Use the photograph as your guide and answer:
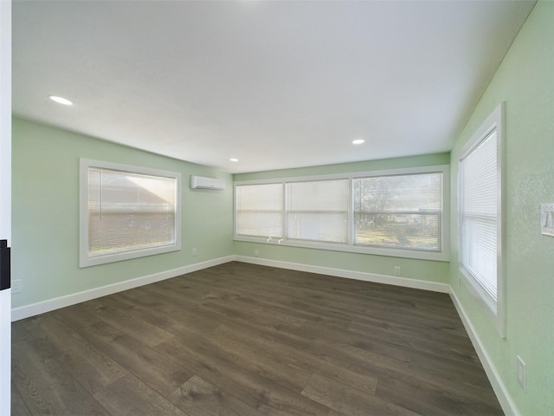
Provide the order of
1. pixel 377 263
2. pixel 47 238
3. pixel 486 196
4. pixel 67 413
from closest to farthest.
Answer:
pixel 67 413
pixel 486 196
pixel 47 238
pixel 377 263

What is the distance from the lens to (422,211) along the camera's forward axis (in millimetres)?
3621

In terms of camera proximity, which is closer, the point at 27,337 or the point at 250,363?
the point at 250,363

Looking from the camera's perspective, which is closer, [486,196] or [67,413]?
[67,413]

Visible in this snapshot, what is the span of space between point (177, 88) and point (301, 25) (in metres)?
1.13

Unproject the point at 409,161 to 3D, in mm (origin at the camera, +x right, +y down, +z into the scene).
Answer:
(2290, -803, 3742)

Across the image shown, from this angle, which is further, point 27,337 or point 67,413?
point 27,337

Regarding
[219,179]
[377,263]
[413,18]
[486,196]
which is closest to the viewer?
[413,18]

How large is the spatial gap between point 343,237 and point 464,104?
2.84m

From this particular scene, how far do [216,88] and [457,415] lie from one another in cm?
286

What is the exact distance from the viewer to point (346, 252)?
4230 millimetres

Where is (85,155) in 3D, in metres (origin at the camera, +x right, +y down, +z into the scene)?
(-2.67, -0.73, 3.00)

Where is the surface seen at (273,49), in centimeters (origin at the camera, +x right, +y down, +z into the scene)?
(-2, -98, 134)

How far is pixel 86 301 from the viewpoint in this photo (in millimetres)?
3012

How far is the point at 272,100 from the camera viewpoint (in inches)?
77.0

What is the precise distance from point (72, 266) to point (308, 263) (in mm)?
3888

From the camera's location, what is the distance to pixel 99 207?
10.5 ft

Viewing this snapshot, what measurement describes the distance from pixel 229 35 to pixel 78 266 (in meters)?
3.50

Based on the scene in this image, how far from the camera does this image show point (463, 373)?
68.6 inches

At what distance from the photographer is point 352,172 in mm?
4211

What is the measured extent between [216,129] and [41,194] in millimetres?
2287

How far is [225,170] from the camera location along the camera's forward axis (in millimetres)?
5254

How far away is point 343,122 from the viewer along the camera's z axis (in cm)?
241
